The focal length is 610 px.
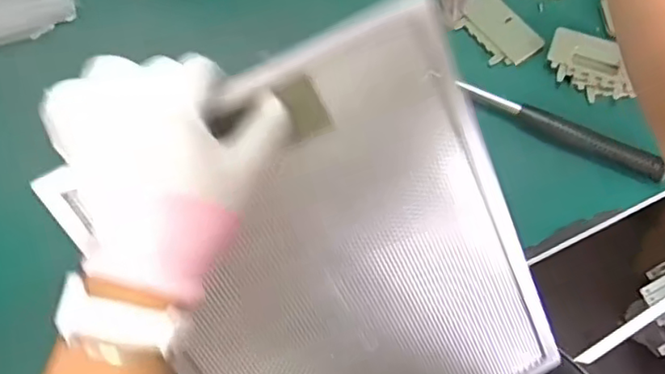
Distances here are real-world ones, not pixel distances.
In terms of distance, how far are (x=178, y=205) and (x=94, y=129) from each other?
65 millimetres

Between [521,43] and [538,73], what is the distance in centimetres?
3.5

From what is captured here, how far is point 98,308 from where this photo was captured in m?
0.320

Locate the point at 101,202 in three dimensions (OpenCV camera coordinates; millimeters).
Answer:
(-124, 8, 341)

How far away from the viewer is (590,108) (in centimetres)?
55.1

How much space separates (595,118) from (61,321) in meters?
0.461

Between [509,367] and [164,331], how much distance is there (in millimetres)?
313

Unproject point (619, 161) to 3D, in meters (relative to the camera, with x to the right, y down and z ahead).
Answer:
(0.248, -0.022, 0.516)

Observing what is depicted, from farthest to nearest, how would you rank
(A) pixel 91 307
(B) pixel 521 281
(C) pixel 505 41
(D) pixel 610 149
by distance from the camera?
(C) pixel 505 41 → (D) pixel 610 149 → (B) pixel 521 281 → (A) pixel 91 307

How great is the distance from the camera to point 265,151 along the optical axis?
1.120ft

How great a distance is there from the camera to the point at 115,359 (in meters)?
0.314

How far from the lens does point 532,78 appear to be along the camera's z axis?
568 mm

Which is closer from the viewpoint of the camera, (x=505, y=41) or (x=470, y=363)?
(x=470, y=363)

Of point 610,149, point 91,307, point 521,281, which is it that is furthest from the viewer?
point 610,149

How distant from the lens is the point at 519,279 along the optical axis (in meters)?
0.474

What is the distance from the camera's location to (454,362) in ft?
1.687

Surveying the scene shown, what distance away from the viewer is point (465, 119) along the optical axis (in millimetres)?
402

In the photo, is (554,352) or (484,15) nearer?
(554,352)

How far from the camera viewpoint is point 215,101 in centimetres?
34.6

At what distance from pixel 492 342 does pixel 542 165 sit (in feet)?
0.527

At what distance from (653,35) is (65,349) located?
318mm

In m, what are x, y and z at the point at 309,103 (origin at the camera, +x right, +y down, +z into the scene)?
(-0.014, -0.052, 0.382)

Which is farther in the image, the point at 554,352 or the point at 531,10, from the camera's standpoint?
the point at 531,10
